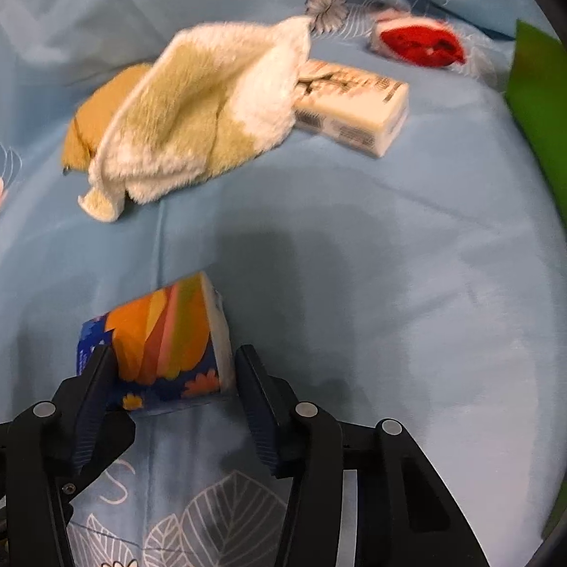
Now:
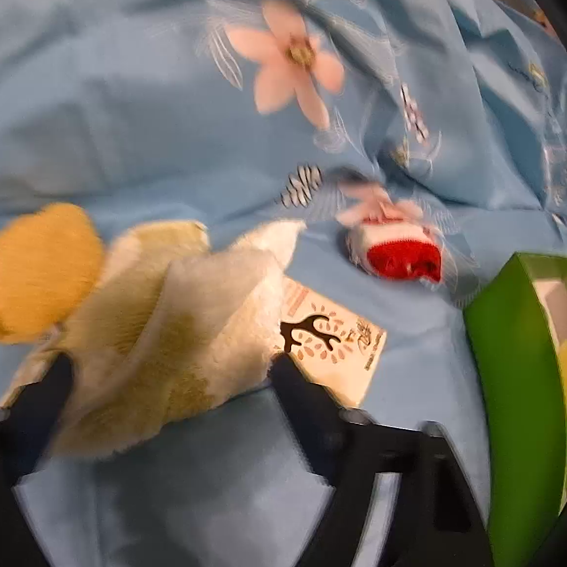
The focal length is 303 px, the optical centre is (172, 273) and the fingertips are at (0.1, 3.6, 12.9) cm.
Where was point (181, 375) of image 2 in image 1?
[220, 120]
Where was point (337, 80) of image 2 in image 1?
out of view
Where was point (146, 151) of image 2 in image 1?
[185, 9]
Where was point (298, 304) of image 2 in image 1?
[318, 69]
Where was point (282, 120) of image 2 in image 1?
out of view
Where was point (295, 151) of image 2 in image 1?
out of view
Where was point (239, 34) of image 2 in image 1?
out of view
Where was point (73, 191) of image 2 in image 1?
[141, 57]
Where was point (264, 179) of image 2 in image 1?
[285, 8]
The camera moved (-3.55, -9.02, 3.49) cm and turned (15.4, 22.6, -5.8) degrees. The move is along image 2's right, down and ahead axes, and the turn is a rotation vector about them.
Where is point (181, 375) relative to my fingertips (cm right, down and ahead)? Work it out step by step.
Same point in image 1: (220, 120)
Lens distortion: too large to triangulate
Depth: about 13.2 cm
Right of the camera: about 0.4 cm
Down from the camera: about 4.6 cm
From the fingertips = (right, down, depth) - fingertips = (0.4, 4.6, 13.2) - (0.1, 3.6, 12.9) = (0.3, 1.0, 0.3) cm
If I closed now, would that point be between the fingertips? maybe
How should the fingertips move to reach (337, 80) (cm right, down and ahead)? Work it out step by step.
Same point in image 1: out of view, so can't triangulate
Depth: about 15.5 cm
Right of the camera: about 11.4 cm
Down from the camera: about -13.3 cm
From the fingertips = (right, down, depth) - fingertips = (11.4, -13.3, 15.5) - (0.1, 3.6, 12.9) = (11.3, -16.9, 2.6) cm
If I closed now, would that point be between the fingertips? no
